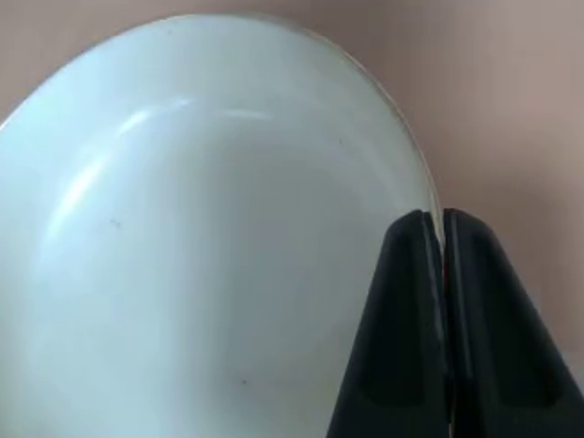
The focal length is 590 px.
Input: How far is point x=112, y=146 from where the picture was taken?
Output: Roughly 6.8 in from the viewpoint.
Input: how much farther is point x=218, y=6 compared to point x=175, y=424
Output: Point x=218, y=6 is 2.1 in farther back.
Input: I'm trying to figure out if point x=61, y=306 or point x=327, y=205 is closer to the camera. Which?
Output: Should be point x=327, y=205.
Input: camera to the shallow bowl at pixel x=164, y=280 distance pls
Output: Close to 6.6 in.
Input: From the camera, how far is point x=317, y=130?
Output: Roughly 5.9 in from the viewpoint.
